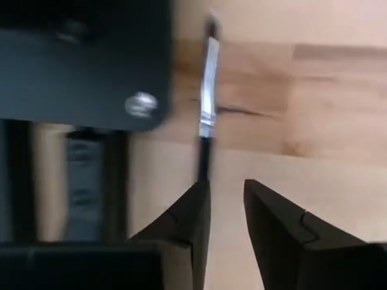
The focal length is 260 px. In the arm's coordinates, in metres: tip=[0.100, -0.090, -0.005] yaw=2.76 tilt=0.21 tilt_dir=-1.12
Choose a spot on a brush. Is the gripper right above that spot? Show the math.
Brush: at (205, 121)
Going straight down, the gripper lands at: (231, 178)
Offset right in the image ≈ -0.012 m
Offset up in the image ≈ 0.028 m
Image right, in the arm's axes = (cos(yaw), sin(yaw)) = (cos(2.76), sin(2.76)) = (-0.928, 0.372)
Image up, in the arm's axes = (-sin(yaw), cos(yaw)) = (-0.372, -0.928)
Move = offset right · image right + offset up · image up = -0.012 · (-0.928, 0.372) + 0.028 · (-0.372, -0.928) = (0.001, -0.030) m
New position = tip + move = (0.100, -0.090) + (0.001, -0.030) = (0.101, -0.120) m
Distance to move = √(0.001² + (-0.030)²) = 0.030 m
Lined up (within 0.02 m)? 0.030 ≥ 0.02, so no
